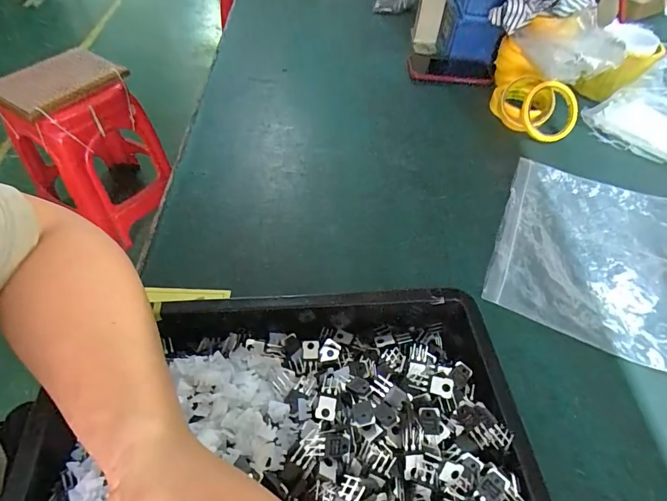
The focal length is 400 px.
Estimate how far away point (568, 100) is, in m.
0.676
